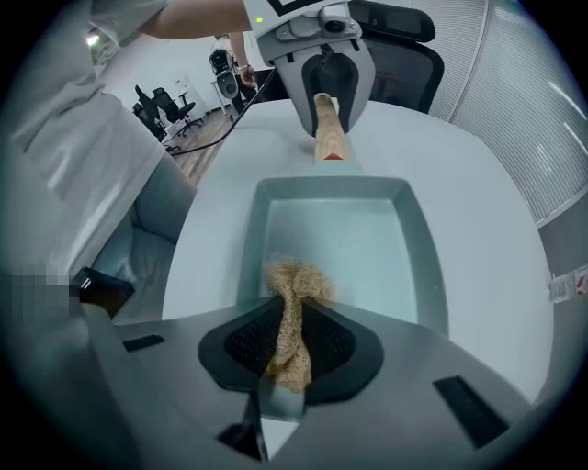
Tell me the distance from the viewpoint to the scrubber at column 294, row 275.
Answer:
4.4 in
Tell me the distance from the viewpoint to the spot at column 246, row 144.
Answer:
8.4 in
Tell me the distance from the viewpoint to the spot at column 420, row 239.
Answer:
3.9 in
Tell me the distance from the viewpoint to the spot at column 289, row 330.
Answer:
3.7 in
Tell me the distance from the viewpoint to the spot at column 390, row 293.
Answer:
4.0 in
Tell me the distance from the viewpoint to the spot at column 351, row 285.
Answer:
4.4 in
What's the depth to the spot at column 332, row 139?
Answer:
4.8 in
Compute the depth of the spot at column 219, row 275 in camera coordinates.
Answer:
5.0 in
